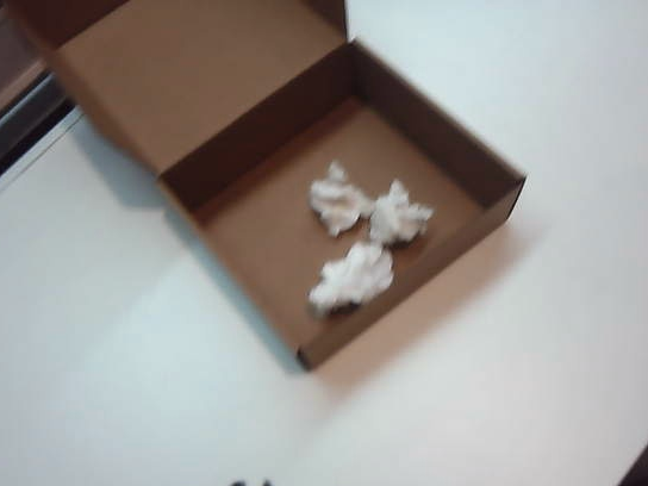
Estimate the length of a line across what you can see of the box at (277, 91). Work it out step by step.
True size ≈ 19.5 cm
Edges: (165, 190), (344, 34)
Apparent size = √((344 − 165)² + (190 − 34)²) = 237 px
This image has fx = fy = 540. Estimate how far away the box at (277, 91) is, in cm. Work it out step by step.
Distance from the camera = focal length × true size / apparent size = 540 × 19.5 / 237 = 44.4 cm
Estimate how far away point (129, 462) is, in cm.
41.0
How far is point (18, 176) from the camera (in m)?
0.521
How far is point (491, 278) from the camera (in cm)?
42.0
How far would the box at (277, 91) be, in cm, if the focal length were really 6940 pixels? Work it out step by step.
Distance from the camera = focal length × true size / apparent size = 6940 × 19.5 / 237 = 571.0 cm
